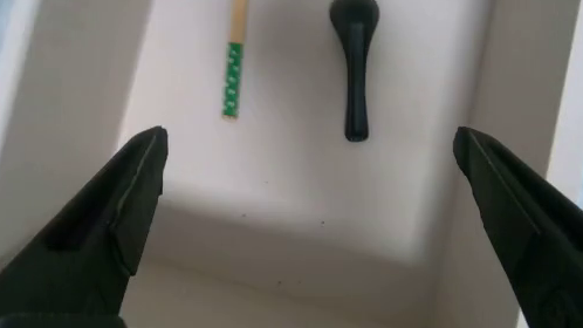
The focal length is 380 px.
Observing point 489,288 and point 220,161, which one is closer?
point 489,288

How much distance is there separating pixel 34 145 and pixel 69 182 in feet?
0.19

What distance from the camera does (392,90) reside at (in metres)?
0.37

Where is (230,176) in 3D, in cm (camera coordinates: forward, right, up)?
(37.4, -6.1, -1.2)

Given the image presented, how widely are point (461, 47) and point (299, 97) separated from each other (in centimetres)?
16.3

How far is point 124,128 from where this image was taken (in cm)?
37.7

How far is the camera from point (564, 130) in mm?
223

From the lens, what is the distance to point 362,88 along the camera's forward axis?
35.8cm

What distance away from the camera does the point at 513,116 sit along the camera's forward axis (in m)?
0.27

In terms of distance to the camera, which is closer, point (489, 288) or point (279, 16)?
point (489, 288)

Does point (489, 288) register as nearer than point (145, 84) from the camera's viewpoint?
Yes

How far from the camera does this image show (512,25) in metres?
0.30

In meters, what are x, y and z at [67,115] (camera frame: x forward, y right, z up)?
(0.291, -0.175, 0.038)

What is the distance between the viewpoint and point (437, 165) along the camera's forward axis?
0.37 m

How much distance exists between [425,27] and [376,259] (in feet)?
0.75

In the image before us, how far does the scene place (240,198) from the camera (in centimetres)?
37.3

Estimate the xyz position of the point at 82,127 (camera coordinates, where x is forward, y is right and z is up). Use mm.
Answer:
(313, -175, 31)

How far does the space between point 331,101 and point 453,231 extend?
165 mm

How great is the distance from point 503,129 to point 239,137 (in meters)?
0.23

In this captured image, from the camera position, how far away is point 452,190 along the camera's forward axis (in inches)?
14.29

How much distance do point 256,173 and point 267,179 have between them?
1.2 centimetres
